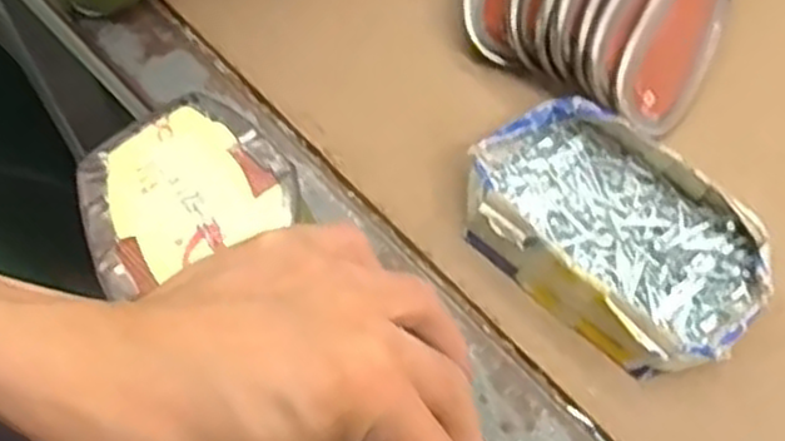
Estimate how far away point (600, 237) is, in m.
0.373
